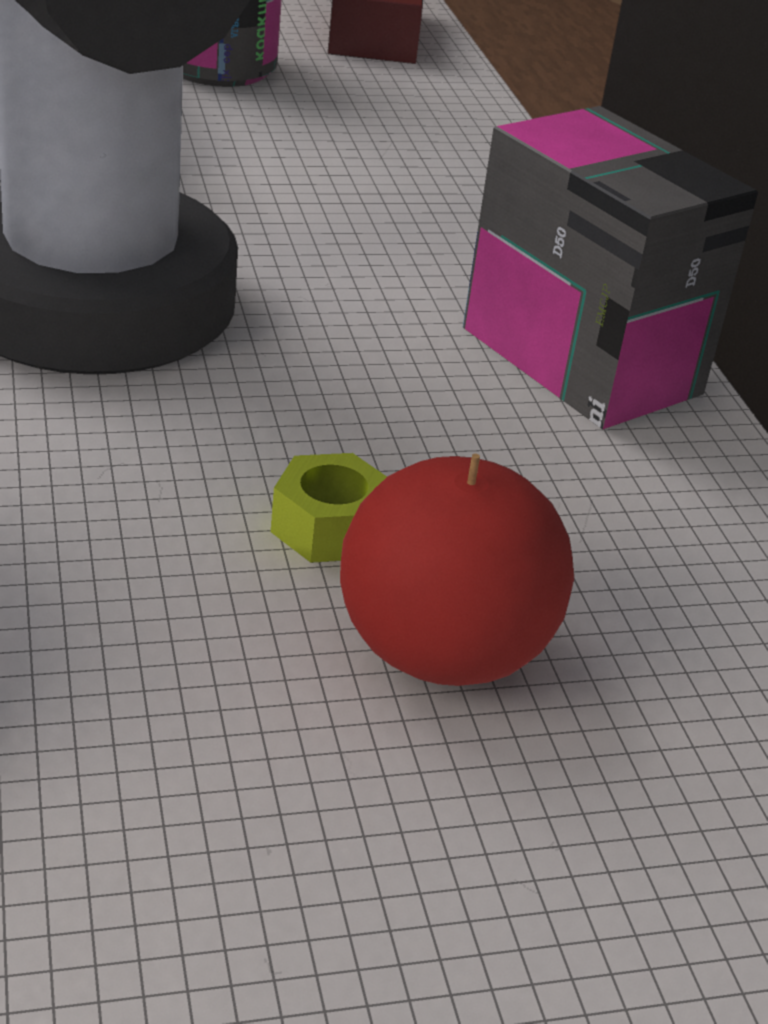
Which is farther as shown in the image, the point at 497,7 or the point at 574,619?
the point at 497,7

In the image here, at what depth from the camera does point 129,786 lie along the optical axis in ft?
1.480

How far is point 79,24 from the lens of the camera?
54.3 centimetres

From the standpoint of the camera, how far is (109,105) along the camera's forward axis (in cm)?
58.8

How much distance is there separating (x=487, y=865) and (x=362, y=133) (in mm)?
532

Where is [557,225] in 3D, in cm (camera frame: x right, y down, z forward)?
(7.1, -11.7, 62.4)

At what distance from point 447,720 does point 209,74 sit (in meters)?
0.529

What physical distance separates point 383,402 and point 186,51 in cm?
16.0

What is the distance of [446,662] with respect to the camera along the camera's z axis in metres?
0.469

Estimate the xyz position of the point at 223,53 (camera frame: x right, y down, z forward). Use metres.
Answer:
(-0.093, -0.265, 0.883)

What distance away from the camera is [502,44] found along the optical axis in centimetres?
336.3

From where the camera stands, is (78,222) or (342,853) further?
(78,222)

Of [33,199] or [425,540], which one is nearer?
[425,540]

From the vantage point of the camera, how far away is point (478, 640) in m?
0.463

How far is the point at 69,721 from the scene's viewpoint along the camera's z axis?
1.542 ft

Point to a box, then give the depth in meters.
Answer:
[605,262], 0.607 meters

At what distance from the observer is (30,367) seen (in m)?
0.631

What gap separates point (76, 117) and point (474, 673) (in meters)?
0.275
